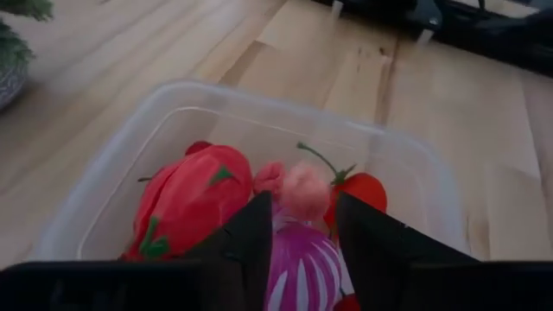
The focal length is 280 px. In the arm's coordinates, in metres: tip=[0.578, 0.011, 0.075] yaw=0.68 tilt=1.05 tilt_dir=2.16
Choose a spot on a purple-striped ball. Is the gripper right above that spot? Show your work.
Purple-striped ball: at (302, 268)
Where the gripper would land: (293, 232)
Gap right in the image ~ 0.003 m
Gap up in the image ~ -0.017 m
Image right, in the arm's axes = (cos(yaw), sin(yaw)) = (cos(0.68), sin(0.68)) = (0.778, 0.629)
Image up, in the arm's axes = (-sin(yaw), cos(yaw)) = (-0.629, 0.778)
Move = gap right * image right + gap up * image up = 0.003 * (0.778, 0.629) + (-0.017) * (-0.629, 0.778) = (0.013, -0.011) m
Goal = tip + move = (0.578, 0.011) + (0.013, -0.011) = (0.591, 0.000) m
Length of the move = sqrt(0.013**2 + (-0.011)**2) = 0.017 m
Lined up (within 0.02 m)? 0.017 < 0.02, so yes
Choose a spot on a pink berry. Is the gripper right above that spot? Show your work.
Pink berry: at (302, 191)
Where the gripper would land: (293, 232)
Gap right in the image ~ 0.005 m
Gap up in the image ~ 0.023 m
Image right, in the arm's axes = (cos(yaw), sin(yaw)) = (cos(0.68), sin(0.68)) = (0.778, 0.629)
Image up, in the arm's axes = (-sin(yaw), cos(yaw)) = (-0.629, 0.778)
Move = gap right * image right + gap up * image up = 0.005 * (0.778, 0.629) + 0.023 * (-0.629, 0.778) = (-0.011, 0.021) m
Goal = tip + move = (0.578, 0.011) + (-0.011, 0.021) = (0.567, 0.032) m
Length of the move = sqrt((-0.011)**2 + 0.021**2) = 0.024 m
Lined up (within 0.02 m)? 0.024 >= 0.02, so no
